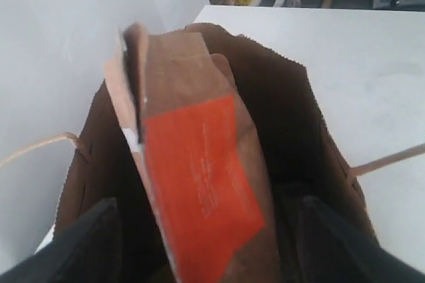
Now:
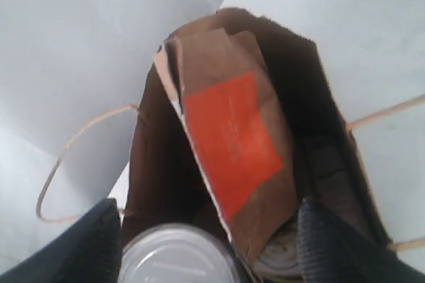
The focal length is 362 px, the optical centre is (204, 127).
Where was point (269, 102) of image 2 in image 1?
[250, 137]
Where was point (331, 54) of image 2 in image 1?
hidden
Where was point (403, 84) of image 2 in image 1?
[368, 130]
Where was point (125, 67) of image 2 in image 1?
[71, 97]
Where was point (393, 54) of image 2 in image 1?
[357, 100]
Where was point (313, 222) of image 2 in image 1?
on the gripper
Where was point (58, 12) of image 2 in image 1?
out of view
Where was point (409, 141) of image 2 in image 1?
[379, 191]
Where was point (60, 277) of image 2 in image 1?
on the gripper
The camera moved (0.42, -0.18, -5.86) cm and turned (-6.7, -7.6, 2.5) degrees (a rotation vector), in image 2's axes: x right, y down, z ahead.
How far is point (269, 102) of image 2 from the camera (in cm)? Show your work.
In image 1: (250, 137)
Lens distortion: small
With the camera's turn undone = (250, 137) rotated by (6.7, 7.6, -2.5) degrees = (300, 91)
Shift in x = 300 - 269 = 31 px
Pixels from centre = 300 - 204 = 96 px
Depth = (focal length · move right - pixels from centre · move ahead) / shift = (362 · 0.42 - 96 · (-5.86)) / 31 = (152.04 - (-562.56)) / 31 = 714.6 / 31 = 23.1 cm
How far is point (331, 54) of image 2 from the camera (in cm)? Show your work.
In image 1: hidden, so can't triangulate
Depth by eye ≈ 58.7 cm
